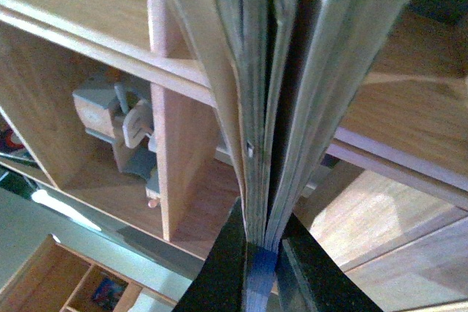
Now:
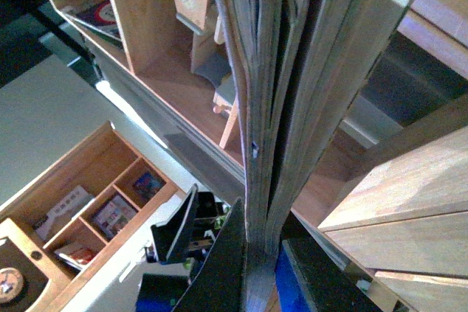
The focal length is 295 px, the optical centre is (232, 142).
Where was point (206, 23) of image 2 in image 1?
[115, 132]
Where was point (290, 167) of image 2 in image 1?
moved
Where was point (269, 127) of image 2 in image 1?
moved
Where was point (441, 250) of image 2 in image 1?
[390, 286]
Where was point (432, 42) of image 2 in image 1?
hidden
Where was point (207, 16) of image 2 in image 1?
[114, 126]
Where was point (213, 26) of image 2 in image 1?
[122, 134]
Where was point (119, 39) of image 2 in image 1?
[33, 161]
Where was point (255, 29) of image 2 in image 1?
moved
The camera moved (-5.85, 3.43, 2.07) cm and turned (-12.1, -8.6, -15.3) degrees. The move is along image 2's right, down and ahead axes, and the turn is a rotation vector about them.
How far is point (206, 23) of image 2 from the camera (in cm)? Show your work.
Same point in image 1: (115, 132)
Lens distortion: small
Corrected for the turn = (115, 132) rotated by (12.1, 8.6, 15.3) degrees = (175, 46)
Parallax in x = 175 - 206 = -31 px
Pixels from centre = 175 - 232 = -57 px
Depth = (focal length * move right - pixels from centre * move ahead) / parallax = (295 * (-5.85) - (-57) * 2.07) / (-31) = (-1725.75 - (-117.99)) / (-31) = -1607.76 / (-31) = 51.9 cm
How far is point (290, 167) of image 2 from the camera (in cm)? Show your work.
Same point in image 1: it moved, so can't triangulate
Depth: about 7.2 cm
